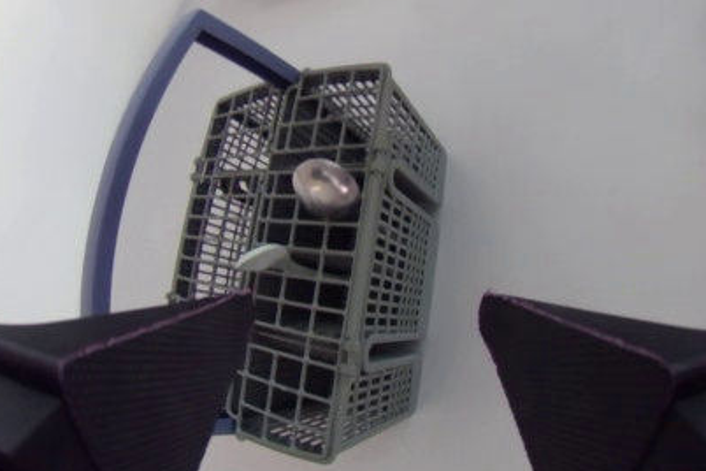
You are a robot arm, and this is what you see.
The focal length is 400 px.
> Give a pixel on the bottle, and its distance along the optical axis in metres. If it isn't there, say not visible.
not visible
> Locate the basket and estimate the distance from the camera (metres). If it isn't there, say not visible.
[348, 127], 0.222 m
